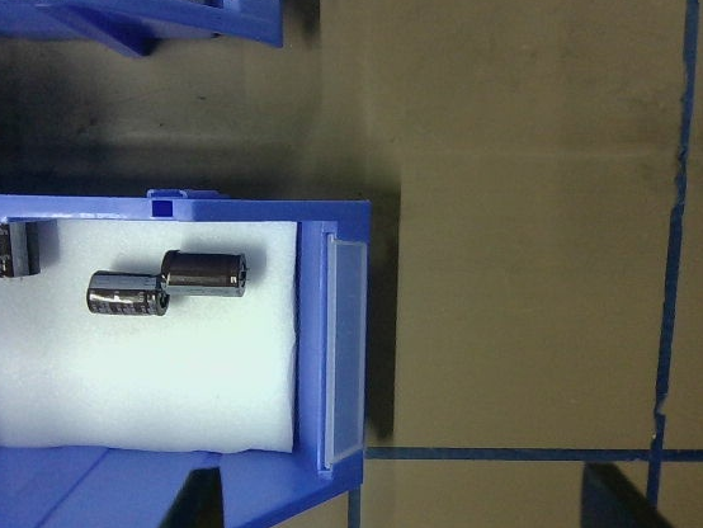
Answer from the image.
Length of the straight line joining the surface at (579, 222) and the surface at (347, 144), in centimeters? ~18.3 cm
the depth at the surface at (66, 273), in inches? ~16.4 in
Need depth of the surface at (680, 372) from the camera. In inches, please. ~17.8 in
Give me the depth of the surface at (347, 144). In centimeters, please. ~43.0 cm
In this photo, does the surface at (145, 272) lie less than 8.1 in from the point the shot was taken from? no
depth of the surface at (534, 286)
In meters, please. ~0.443 m
